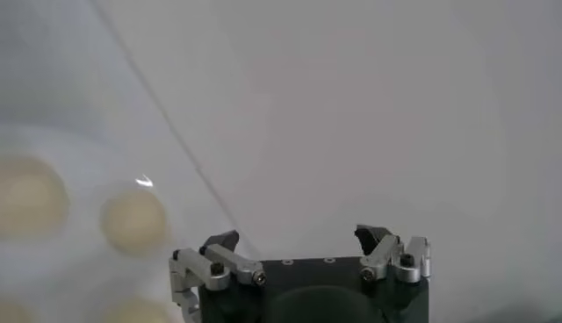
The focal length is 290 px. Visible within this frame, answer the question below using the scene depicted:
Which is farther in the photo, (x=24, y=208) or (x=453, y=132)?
(x=453, y=132)

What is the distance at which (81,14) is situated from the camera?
541 millimetres

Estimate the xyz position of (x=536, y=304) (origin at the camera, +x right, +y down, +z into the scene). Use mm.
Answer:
(445, 240, 504)

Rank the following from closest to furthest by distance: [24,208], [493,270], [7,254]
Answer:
[7,254] → [24,208] → [493,270]

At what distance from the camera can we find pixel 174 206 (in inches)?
19.08

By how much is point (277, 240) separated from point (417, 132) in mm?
339

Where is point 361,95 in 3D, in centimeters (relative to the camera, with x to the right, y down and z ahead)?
(13.1, -12.1, 48.7)

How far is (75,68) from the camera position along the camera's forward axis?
45.9 cm

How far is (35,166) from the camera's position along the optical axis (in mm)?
312

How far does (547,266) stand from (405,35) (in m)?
0.453

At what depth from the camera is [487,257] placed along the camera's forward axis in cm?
50.4

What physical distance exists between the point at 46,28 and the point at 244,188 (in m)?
0.418

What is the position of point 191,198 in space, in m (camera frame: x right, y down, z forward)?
(-0.171, 0.059, 0.538)

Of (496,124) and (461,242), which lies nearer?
(496,124)

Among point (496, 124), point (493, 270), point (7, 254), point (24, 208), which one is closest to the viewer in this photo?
point (7, 254)

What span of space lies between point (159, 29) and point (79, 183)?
0.350m

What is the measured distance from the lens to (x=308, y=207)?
0.565 metres

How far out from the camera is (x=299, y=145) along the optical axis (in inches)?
21.17

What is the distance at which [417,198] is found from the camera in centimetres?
50.8

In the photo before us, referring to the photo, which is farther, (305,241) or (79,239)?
(305,241)

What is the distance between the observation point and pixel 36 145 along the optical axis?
323 millimetres

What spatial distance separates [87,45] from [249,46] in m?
0.292

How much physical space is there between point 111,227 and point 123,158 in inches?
5.01
